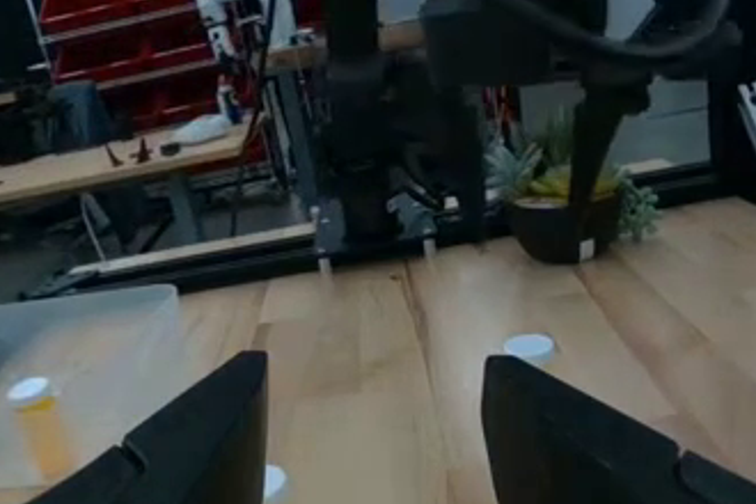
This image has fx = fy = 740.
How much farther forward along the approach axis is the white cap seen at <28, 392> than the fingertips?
31.3 cm

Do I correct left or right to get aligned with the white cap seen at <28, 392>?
Left

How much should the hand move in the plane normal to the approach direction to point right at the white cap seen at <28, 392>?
Left by 19.5 cm, down by 17.8 cm

